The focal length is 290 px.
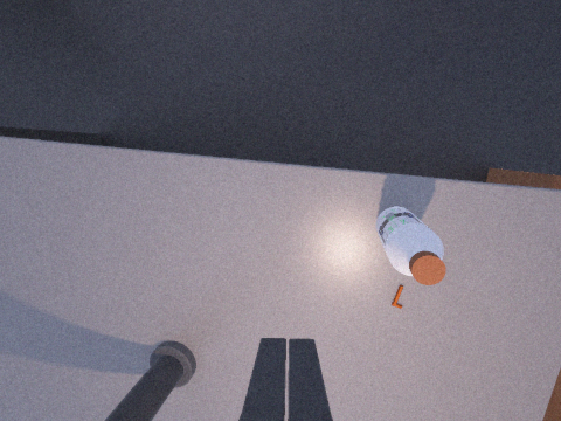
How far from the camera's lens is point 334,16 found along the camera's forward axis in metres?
1.222

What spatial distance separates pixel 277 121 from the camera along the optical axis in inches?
53.48

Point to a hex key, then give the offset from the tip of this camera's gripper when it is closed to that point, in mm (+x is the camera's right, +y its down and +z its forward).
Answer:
[396,297], offset (180, 91, 358)

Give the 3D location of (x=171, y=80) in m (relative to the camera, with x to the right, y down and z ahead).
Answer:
(-0.541, -0.644, 1.424)

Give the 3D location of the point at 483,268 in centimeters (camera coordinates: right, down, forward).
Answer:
(29.9, 8.5, 41.9)

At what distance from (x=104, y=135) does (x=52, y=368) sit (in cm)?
126.8

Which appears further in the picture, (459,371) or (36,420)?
(36,420)

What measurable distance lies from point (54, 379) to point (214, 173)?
0.619 meters

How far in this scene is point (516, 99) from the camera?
3.765 feet

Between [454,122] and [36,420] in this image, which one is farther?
[454,122]

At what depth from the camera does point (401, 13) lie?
1.170 m

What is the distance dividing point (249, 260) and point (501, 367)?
433 mm

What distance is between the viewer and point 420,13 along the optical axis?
1.156 metres

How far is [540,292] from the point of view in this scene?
1.344 ft

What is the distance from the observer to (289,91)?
4.335 ft

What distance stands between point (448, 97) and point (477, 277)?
104.6 cm

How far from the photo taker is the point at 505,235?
0.404 m

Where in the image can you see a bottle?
(411, 246)
